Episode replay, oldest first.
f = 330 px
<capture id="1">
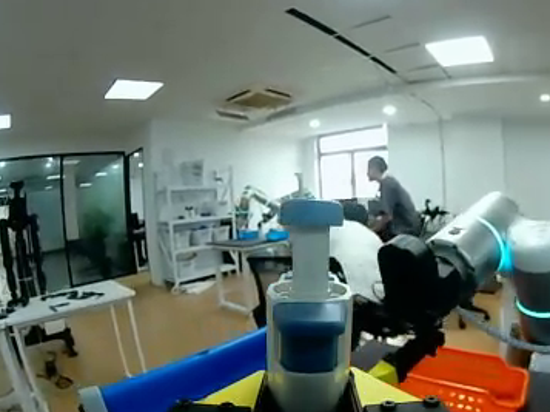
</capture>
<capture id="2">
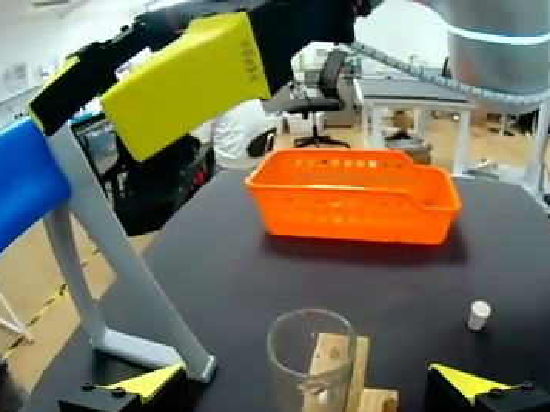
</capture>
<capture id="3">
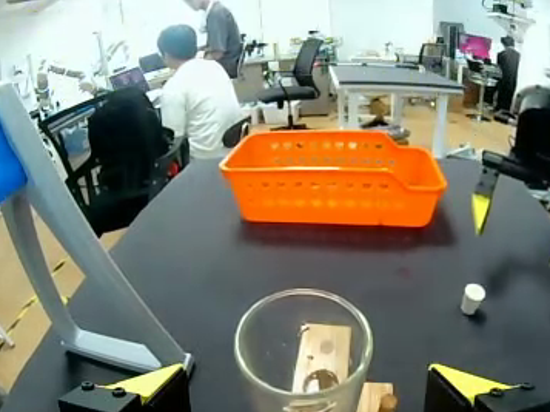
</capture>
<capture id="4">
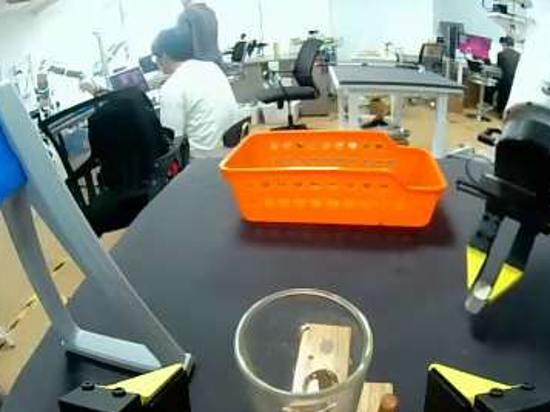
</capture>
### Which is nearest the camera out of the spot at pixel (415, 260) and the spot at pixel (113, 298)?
the spot at pixel (113, 298)

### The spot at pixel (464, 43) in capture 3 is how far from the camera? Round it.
4.0 m

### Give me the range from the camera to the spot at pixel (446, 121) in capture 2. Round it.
4.0 m

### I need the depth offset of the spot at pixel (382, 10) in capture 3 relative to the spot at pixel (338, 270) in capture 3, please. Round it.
3.7 m

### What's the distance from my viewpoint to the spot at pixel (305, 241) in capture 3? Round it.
0.4 m

